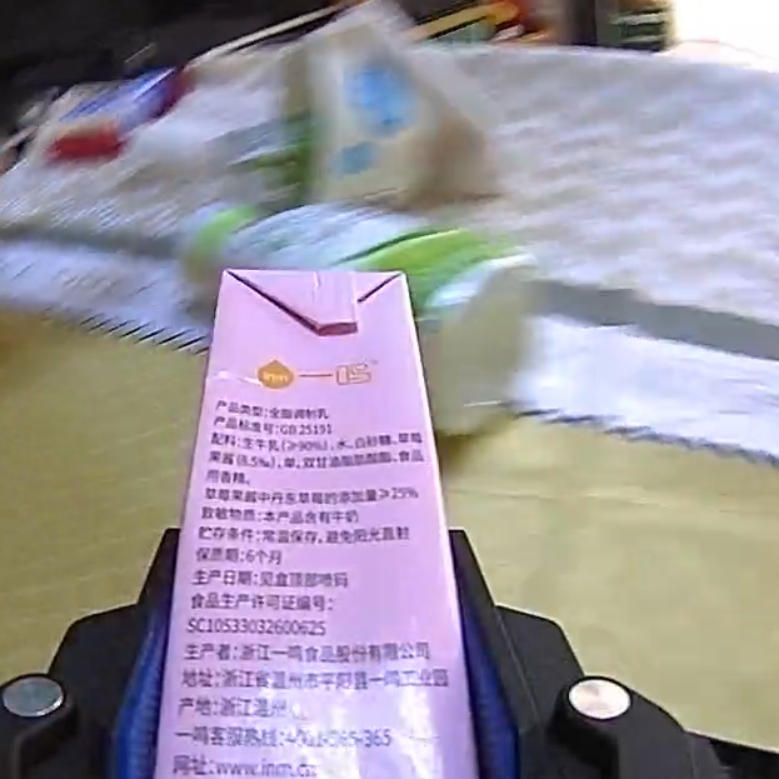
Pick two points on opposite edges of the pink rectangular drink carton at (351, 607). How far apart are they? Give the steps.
Physical size ≈ 3.6 cm
Endpoints: (173, 607), (457, 607)
Size in pixels = 457 − 173 = 284 px
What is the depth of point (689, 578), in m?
0.179
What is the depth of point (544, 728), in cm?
7.5
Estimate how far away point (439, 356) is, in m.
0.205
